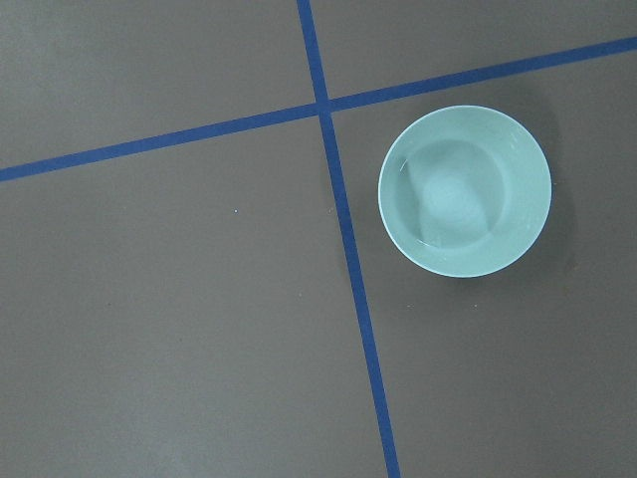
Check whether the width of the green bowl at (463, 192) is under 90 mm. No.
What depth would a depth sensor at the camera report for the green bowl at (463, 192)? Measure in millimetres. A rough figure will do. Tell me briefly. 364 mm from the camera.
